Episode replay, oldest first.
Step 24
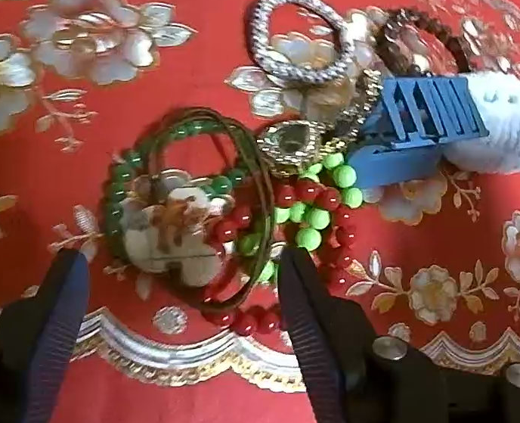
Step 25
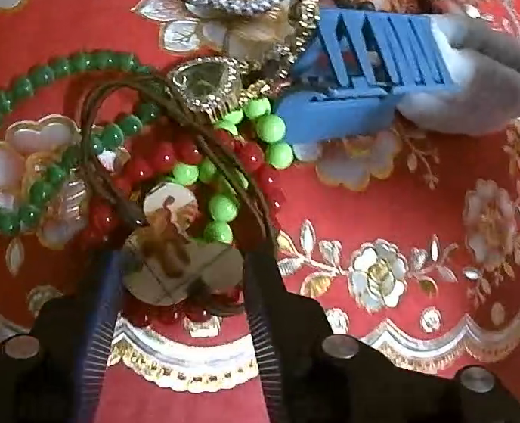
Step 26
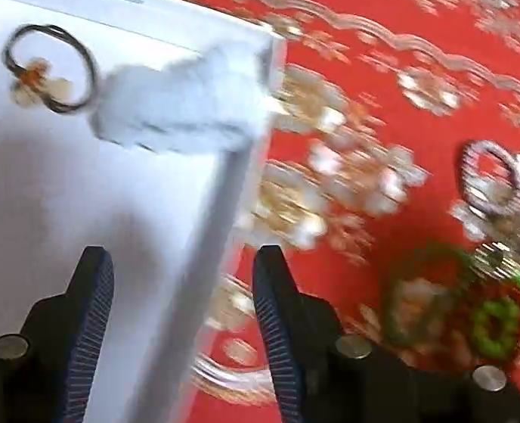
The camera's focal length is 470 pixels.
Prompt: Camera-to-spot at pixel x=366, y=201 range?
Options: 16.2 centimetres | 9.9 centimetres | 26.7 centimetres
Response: 26.7 centimetres

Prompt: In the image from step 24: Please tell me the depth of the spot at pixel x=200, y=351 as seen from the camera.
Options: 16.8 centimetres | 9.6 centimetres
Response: 16.8 centimetres

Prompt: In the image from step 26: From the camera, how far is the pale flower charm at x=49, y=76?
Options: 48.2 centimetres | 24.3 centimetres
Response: 24.3 centimetres

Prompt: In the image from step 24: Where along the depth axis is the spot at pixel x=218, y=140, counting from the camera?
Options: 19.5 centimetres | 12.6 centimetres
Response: 19.5 centimetres

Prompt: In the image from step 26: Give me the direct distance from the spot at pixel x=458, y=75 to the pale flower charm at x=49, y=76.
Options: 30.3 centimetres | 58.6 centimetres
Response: 30.3 centimetres

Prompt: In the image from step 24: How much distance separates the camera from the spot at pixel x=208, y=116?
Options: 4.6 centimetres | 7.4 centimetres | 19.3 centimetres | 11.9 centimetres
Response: 19.3 centimetres

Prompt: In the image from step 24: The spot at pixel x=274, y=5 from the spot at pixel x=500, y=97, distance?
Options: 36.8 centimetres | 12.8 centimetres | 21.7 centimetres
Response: 12.8 centimetres

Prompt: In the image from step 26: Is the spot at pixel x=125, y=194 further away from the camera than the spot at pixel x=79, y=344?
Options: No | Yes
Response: Yes

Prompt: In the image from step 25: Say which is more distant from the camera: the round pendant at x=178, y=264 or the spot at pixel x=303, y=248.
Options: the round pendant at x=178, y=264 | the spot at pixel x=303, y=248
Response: the spot at pixel x=303, y=248

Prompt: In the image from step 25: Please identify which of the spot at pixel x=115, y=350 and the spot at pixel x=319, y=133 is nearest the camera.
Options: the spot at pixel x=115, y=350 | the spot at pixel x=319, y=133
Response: the spot at pixel x=115, y=350

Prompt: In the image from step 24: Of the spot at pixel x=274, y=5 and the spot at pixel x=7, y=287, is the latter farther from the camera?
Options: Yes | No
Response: No

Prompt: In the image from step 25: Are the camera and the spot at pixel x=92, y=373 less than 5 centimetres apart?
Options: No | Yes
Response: No

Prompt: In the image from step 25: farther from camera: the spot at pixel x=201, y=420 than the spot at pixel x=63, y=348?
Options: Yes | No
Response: Yes

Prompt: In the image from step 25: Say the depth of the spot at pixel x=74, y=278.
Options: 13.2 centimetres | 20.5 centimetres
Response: 13.2 centimetres

